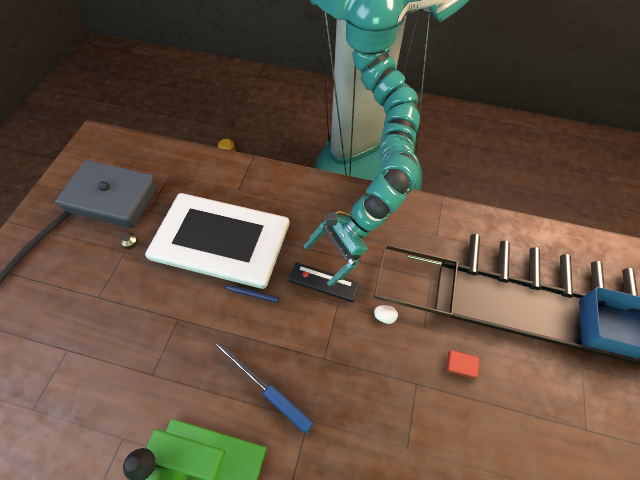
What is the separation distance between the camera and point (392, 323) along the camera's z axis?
3.372ft

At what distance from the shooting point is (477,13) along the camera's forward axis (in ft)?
6.923

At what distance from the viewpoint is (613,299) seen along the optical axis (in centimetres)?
100.9

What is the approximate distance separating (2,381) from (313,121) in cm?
194.7

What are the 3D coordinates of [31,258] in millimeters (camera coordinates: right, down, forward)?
(-781, 50, 1109)

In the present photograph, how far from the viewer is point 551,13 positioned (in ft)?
6.630

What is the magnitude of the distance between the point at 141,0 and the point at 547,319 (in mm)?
2839

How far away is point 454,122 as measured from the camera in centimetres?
245.3

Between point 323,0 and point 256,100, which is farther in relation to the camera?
point 256,100

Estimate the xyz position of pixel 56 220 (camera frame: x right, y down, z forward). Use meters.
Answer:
(-0.742, -0.055, 1.154)

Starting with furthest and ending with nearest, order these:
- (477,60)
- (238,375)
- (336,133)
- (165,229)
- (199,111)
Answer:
(199,111)
(477,60)
(336,133)
(165,229)
(238,375)

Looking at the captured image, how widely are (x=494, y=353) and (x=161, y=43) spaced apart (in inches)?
112.31

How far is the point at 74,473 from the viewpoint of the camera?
2.800 ft

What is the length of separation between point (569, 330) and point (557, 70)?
1830mm

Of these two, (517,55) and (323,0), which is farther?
(517,55)

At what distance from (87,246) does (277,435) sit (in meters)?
0.724

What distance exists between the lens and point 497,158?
2.311m

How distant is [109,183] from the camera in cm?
116.9

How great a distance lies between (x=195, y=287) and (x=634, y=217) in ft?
7.295

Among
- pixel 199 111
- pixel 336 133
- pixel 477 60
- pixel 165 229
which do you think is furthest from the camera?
pixel 199 111

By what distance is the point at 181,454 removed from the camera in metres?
0.688

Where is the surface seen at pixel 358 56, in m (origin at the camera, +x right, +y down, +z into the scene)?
(0.117, -0.558, 1.246)

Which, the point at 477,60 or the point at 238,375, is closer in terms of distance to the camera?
the point at 238,375
